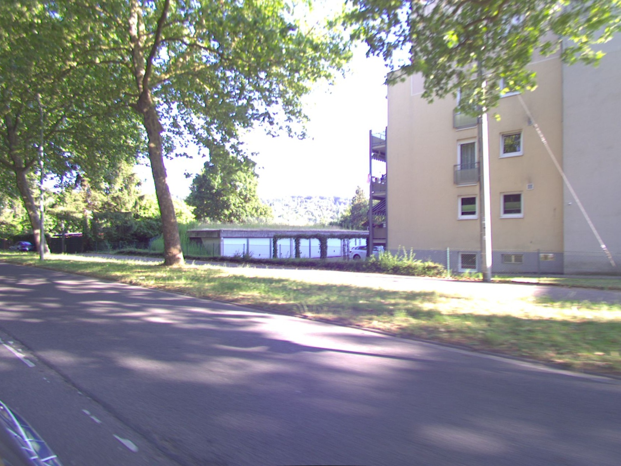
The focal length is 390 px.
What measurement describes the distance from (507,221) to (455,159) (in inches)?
153

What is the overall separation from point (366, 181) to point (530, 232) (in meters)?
8.89

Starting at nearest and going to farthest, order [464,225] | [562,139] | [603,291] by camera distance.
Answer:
1. [603,291]
2. [562,139]
3. [464,225]

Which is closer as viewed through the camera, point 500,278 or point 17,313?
point 17,313

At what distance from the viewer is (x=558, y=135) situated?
16031 mm

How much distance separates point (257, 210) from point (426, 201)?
41.5 meters

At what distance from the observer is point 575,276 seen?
562 inches

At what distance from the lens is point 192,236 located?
114 feet

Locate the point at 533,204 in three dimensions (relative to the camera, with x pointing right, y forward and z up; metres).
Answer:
(9.80, 16.66, 1.21)

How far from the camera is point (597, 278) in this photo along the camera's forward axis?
1334 centimetres

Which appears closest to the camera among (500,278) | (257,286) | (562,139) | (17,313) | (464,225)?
(17,313)

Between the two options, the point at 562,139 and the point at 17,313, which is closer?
the point at 17,313

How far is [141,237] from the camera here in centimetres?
4233

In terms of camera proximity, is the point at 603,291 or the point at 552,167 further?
the point at 552,167

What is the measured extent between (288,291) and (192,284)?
9.45ft

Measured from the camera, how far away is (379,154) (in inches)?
906

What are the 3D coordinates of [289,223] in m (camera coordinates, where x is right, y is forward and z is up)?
(-2.34, 44.60, 1.05)

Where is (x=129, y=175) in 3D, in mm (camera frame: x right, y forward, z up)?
(-18454, 40213, 5715)

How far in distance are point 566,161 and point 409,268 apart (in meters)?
7.30

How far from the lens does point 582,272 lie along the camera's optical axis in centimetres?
1440

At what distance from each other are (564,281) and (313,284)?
874 centimetres

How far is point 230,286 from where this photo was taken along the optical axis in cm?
989

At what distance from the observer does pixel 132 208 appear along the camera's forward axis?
41658mm
